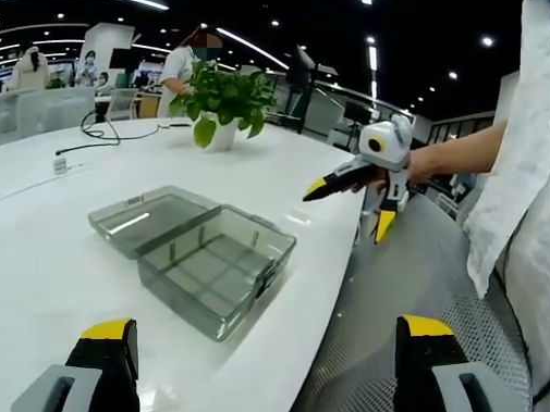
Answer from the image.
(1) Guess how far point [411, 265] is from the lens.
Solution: 238 mm
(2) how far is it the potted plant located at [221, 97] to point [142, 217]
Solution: 514 mm
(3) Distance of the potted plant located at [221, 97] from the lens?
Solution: 646 mm
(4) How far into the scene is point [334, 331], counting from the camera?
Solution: 239 mm
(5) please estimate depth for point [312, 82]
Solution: 2025 mm
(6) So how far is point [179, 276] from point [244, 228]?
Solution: 116 mm
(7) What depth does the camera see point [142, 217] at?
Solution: 275 mm
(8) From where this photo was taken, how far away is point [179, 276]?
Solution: 237 mm
